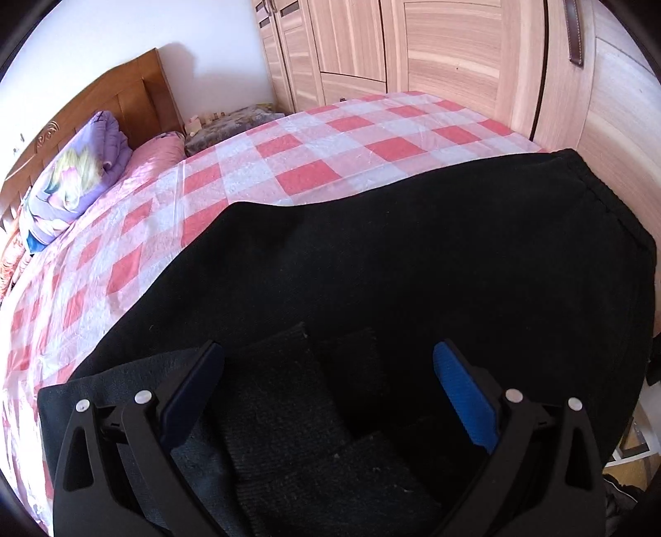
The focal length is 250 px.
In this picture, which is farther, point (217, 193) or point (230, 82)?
point (230, 82)

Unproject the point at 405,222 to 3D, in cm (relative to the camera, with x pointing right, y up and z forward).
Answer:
(5.0, 3.2, 16.1)

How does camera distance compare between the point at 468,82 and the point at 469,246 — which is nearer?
the point at 469,246

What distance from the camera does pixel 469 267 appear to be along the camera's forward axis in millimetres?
138

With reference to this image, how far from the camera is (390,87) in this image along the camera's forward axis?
525 millimetres

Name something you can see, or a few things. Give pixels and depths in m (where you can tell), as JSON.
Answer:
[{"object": "wooden headboard", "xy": [103, 104]}, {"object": "wooden wardrobe", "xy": [434, 46]}, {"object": "red-and-white checked bed sheet", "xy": [314, 141], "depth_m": 0.308}, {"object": "pink pillow", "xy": [161, 153], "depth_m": 0.839}]

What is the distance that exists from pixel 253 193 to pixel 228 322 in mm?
158

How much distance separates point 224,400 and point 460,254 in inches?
6.02

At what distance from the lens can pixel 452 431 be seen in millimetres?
95

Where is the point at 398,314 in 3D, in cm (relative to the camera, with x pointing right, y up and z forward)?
(3.7, -2.3, 13.0)

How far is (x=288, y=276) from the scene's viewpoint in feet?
0.509

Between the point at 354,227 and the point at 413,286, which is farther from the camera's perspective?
the point at 354,227

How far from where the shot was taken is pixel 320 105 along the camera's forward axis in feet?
3.023

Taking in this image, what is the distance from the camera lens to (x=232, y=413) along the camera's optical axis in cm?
9.5

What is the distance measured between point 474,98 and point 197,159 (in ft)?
1.660

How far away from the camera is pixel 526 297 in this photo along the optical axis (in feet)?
0.398

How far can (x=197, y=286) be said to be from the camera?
15.6 centimetres

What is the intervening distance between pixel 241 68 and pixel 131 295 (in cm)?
162.7
